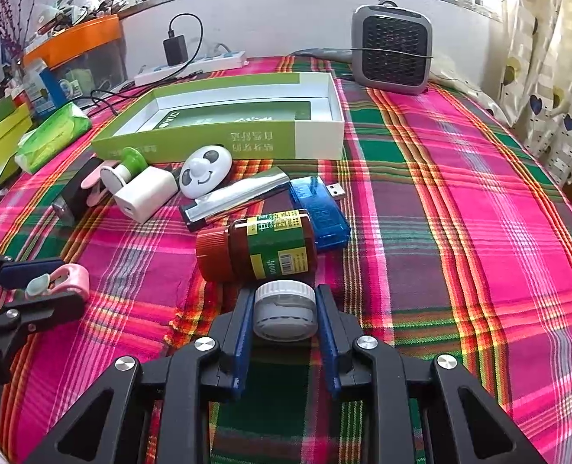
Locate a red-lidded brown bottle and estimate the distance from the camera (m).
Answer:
(258, 247), 0.118 m

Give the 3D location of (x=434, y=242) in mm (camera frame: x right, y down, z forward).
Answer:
(92, 7, 148)

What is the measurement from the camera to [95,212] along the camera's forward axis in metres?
0.18

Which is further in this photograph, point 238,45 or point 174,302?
point 238,45

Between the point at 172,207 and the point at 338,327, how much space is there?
148mm

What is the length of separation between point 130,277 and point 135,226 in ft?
0.15

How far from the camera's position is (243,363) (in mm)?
78

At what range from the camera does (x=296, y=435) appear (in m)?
0.09

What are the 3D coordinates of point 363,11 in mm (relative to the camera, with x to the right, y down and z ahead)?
(108, -298, 257)

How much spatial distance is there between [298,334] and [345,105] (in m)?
0.28

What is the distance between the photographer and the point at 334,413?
9.2cm

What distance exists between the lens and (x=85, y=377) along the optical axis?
3.80 inches

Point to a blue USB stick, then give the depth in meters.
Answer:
[319,212], 0.150 meters

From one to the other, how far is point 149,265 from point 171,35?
55.4 cm

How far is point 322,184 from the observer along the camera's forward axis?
166mm

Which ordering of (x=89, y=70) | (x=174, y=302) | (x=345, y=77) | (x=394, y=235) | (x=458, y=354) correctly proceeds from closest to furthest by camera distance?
(x=458, y=354) < (x=174, y=302) < (x=394, y=235) < (x=345, y=77) < (x=89, y=70)

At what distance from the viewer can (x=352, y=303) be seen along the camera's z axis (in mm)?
126

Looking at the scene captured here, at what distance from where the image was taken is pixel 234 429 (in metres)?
0.09

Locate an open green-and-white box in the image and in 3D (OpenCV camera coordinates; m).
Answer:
(215, 139), at (-0.057, -0.075, 0.201)

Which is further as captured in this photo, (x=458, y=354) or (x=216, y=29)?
(x=216, y=29)
